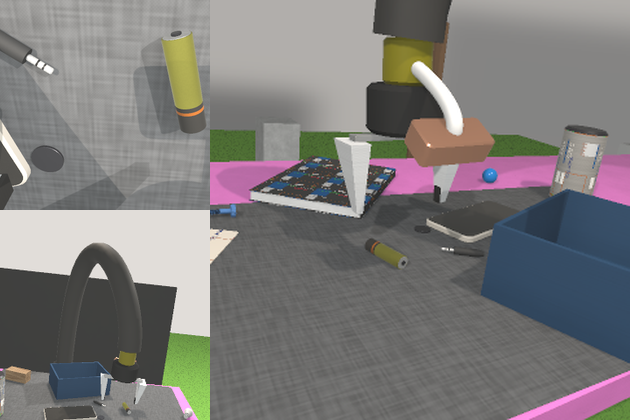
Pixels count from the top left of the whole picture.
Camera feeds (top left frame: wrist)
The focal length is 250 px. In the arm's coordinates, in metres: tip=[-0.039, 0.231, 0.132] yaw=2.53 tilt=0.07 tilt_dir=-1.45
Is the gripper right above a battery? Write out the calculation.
Battery: pixel (184, 80)
Where the gripper would land: (126, 125)
Error right in the image ≈ 0.029 m
Error up in the image ≈ 0.035 m
Image right, in the arm's axes = (cos(yaw), sin(yaw)) = (cos(2.53), sin(2.53)) = (-0.819, 0.574)
Image up, in the arm's axes = (-sin(yaw), cos(yaw)) = (-0.574, -0.819)
Move = error right * image right + error up * image up = 0.029 * (-0.819, 0.574) + 0.035 * (-0.574, -0.819) = (-0.044, -0.012) m
New position = tip + move = (-0.039, 0.231) + (-0.044, -0.012) = (-0.083, 0.219) m
Distance to move = sqrt((-0.044)^2 + (-0.012)^2) = 0.046 m
Lined up (within 0.02 m)? 0.046 >= 0.02, so no
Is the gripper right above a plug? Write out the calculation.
Plug: pixel (0, 40)
Where the gripper would land: (126, 125)
Error right in the image ≈ -0.057 m
Error up in the image ≈ 0.052 m
Image right, in the arm's axes = (cos(yaw), sin(yaw)) = (cos(2.53), sin(2.53)) = (-0.819, 0.574)
Image up, in the arm's axes = (-sin(yaw), cos(yaw)) = (-0.574, -0.819)
Move = error right * image right + error up * image up = -0.057 * (-0.819, 0.574) + 0.052 * (-0.574, -0.819) = (0.017, -0.075) m
New position = tip + move = (-0.039, 0.231) + (0.017, -0.075) = (-0.022, 0.156) m
Distance to move = sqrt(0.017^2 + (-0.075)^2) = 0.077 m
Lined up (within 0.02 m)? 0.077 >= 0.02, so no
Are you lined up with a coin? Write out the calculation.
Coin: pixel (47, 158)
Where the gripper would land: (126, 125)
Error right in the image ≈ -0.051 m
Error up in the image ≈ -0.025 m
Image right, in the arm's axes = (cos(yaw), sin(yaw)) = (cos(2.53), sin(2.53)) = (-0.819, 0.574)
Image up, in the arm's axes = (-sin(yaw), cos(yaw)) = (-0.574, -0.819)
Move = error right * image right + error up * image up = -0.051 * (-0.819, 0.574) + (-0.025) * (-0.574, -0.819) = (0.056, -0.009) m
New position = tip + move = (-0.039, 0.231) + (0.056, -0.009) = (0.017, 0.222) m
Distance to move = sqrt(0.056^2 + (-0.009)^2) = 0.057 m
Lined up (within 0.02 m)? 0.057 >= 0.02, so no
